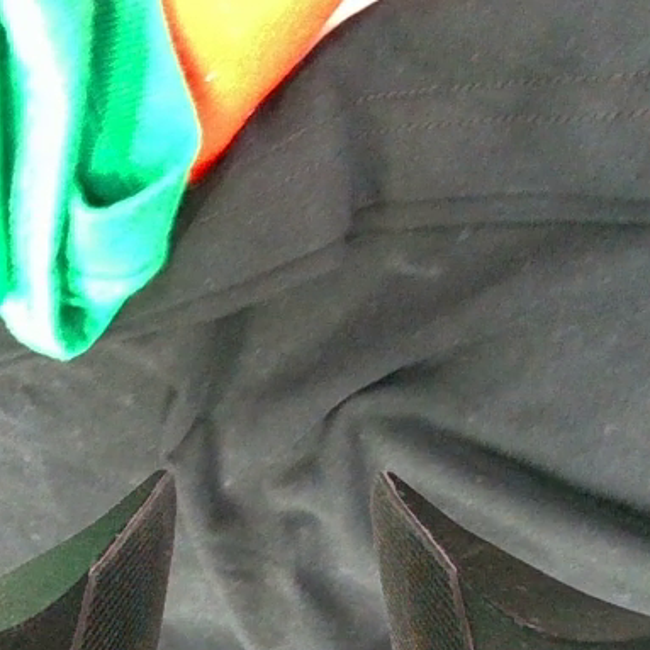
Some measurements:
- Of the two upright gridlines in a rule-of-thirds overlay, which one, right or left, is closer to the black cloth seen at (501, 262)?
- Right
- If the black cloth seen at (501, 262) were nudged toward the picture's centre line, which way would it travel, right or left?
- Left
